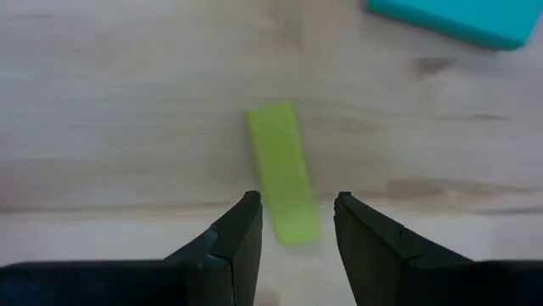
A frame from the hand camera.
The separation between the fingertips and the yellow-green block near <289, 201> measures 3.8 centimetres.
